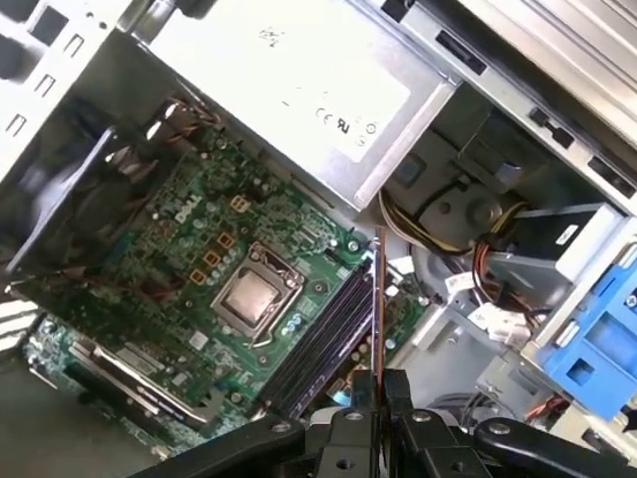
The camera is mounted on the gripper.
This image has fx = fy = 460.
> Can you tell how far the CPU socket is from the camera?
Looks like 36.4 cm.
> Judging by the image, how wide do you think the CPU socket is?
Close to 4.9 cm.
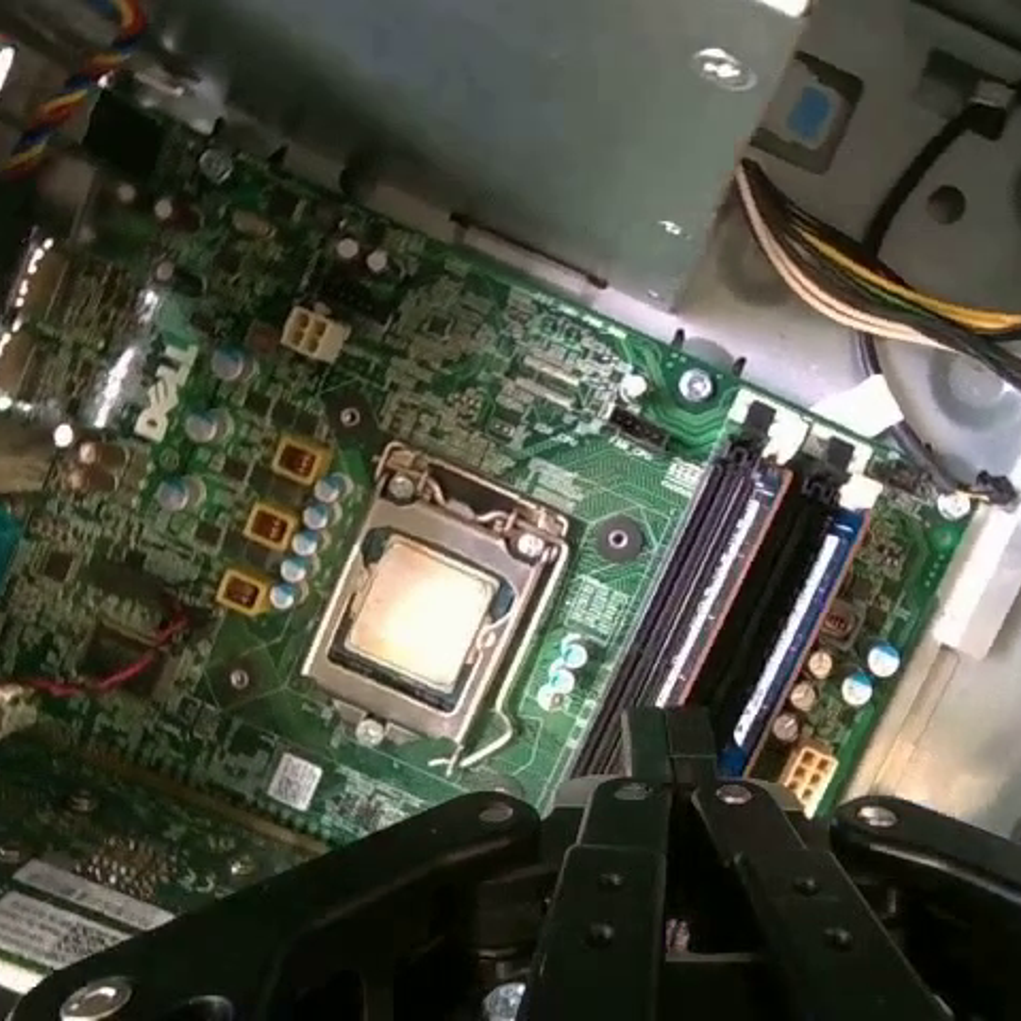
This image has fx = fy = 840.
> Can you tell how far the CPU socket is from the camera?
Looks like 21.1 cm.
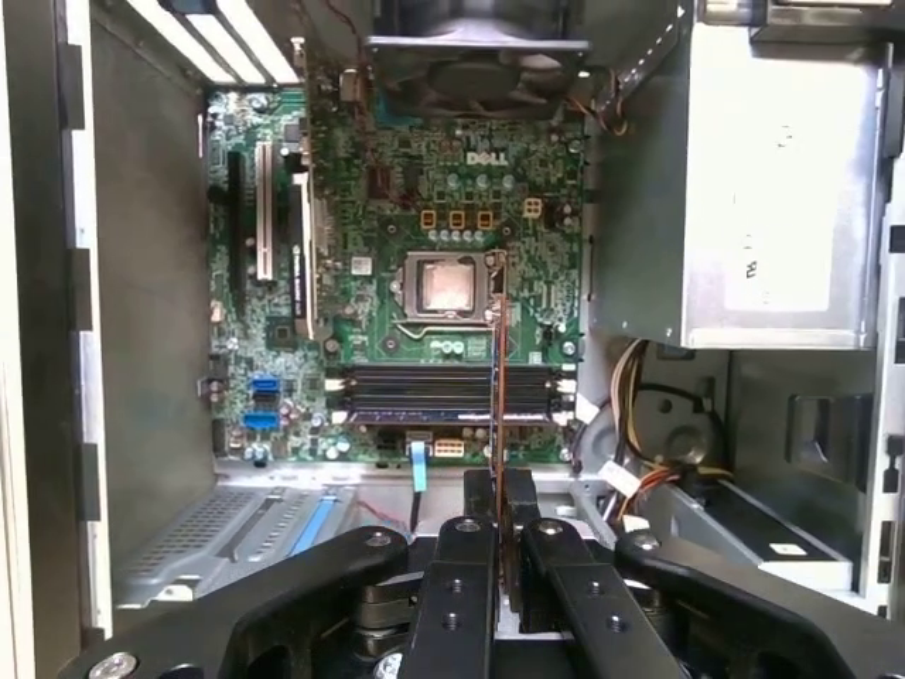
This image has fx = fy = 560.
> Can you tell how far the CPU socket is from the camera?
Looks like 36.4 cm.
